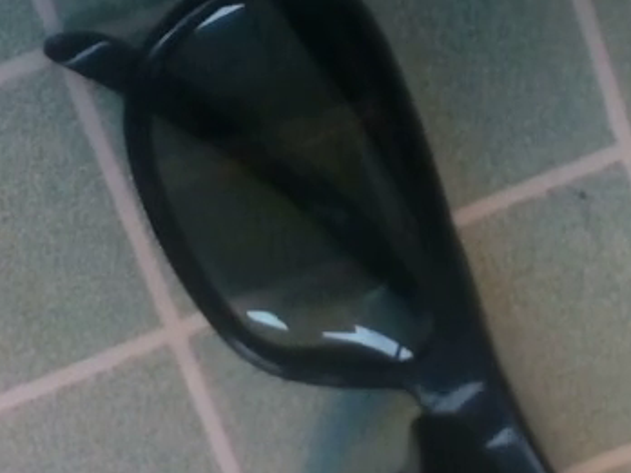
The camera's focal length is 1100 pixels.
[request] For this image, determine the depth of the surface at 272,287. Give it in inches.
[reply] Roughly 7.1 inches from the viewpoint.
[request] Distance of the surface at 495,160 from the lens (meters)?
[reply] It's about 0.192 meters away.
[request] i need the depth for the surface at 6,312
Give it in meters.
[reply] Roughly 0.181 meters from the viewpoint.
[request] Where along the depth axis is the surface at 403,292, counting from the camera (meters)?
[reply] That's 0.182 meters.
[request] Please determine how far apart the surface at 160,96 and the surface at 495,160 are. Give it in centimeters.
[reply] They're about 5.8 centimeters apart.
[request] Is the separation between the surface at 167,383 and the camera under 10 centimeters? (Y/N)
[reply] N
